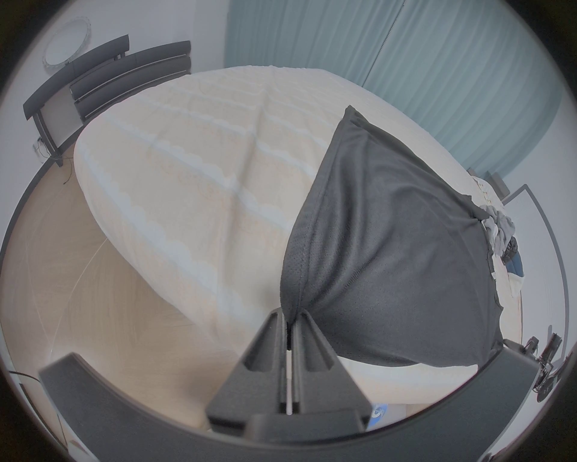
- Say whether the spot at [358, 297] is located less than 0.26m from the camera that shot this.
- yep
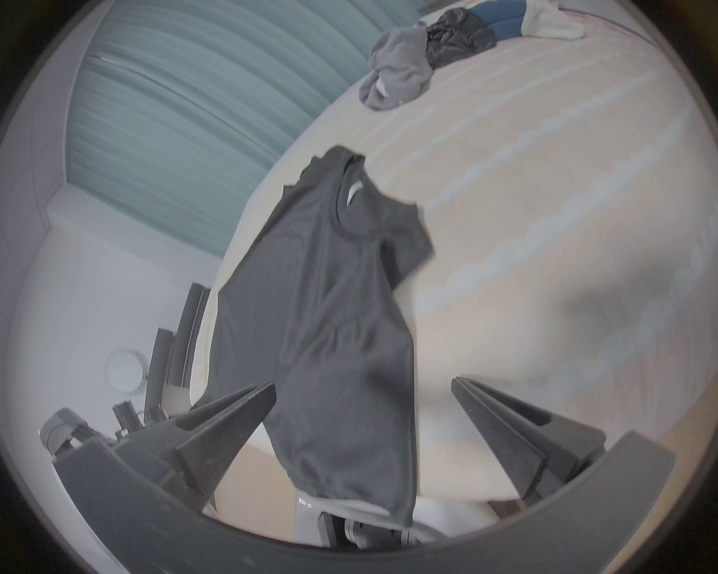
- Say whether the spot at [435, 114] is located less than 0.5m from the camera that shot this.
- yep
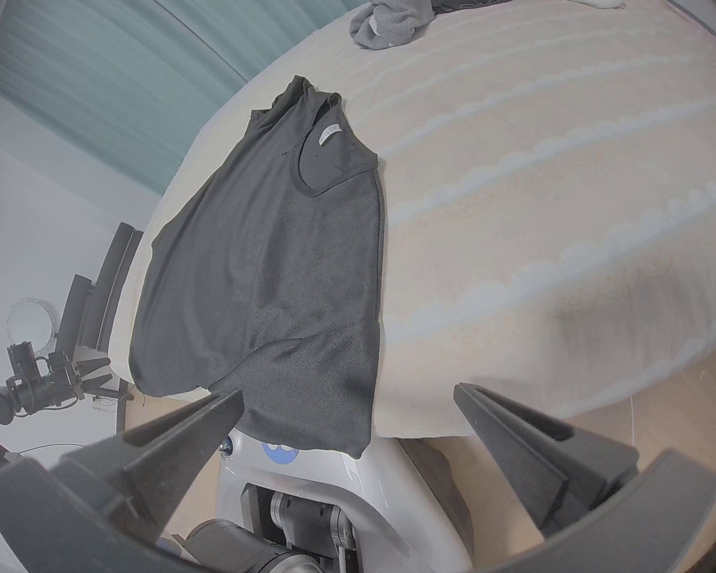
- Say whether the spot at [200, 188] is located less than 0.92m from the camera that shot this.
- yep
